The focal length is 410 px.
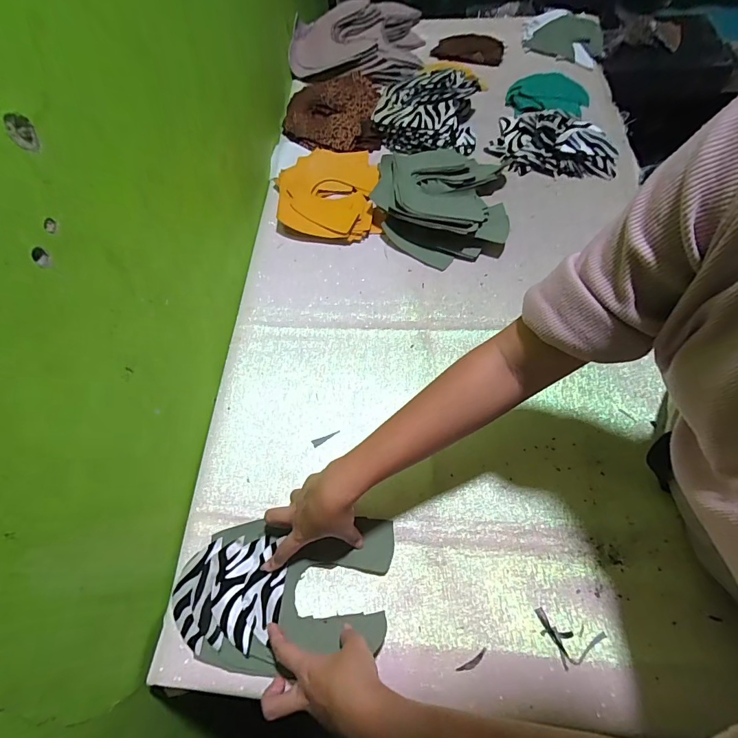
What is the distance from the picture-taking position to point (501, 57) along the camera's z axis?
0.808m

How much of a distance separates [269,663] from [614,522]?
391 millimetres

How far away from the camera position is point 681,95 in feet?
3.235

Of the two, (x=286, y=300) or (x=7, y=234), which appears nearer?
(x=7, y=234)

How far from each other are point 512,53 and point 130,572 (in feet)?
3.425

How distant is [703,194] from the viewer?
0.217 meters

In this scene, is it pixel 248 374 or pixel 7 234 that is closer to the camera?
pixel 7 234

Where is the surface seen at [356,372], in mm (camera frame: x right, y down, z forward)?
(-17, 4, 552)

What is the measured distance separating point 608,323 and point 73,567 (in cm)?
44.2

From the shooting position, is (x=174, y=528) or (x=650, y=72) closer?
(x=174, y=528)

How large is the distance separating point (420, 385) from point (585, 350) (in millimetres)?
254

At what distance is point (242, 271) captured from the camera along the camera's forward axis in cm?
60.4

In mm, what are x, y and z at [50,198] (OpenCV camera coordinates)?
(-228, -122, 293)

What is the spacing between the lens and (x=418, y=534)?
1.517ft

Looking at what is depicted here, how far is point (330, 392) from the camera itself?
543 mm

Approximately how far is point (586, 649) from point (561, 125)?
0.706m

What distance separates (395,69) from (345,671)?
0.931m

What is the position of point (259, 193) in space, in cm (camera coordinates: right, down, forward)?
(-17.7, -28.3, 66.1)

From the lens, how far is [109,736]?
1.216ft

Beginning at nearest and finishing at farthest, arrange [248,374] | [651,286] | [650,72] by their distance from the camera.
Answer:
[651,286]
[248,374]
[650,72]

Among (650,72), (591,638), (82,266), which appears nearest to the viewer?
(82,266)

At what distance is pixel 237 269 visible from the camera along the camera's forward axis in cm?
59.2

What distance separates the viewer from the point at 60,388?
30.7 cm
